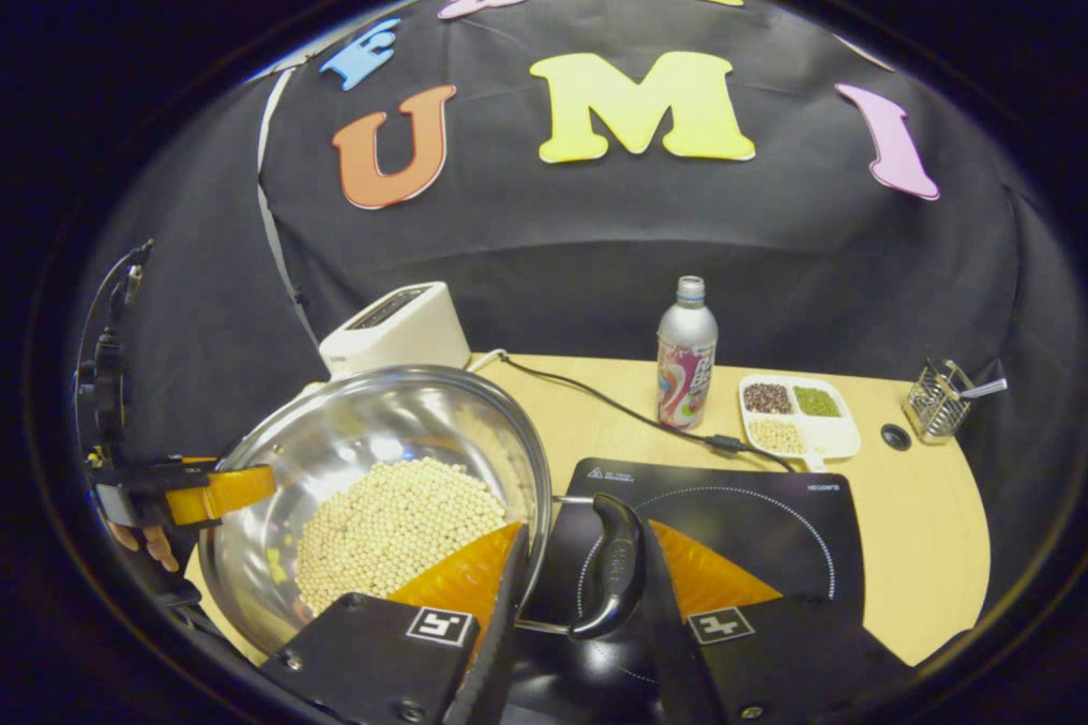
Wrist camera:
Input: Check whether the camera can see a bottle. Return JSON.
Output: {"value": true}
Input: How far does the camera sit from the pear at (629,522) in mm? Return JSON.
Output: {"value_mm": null}
Input: Locate the induction cooktop and estimate the distance from the camera (mm). Return JSON.
Output: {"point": [746, 525], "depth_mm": 235}
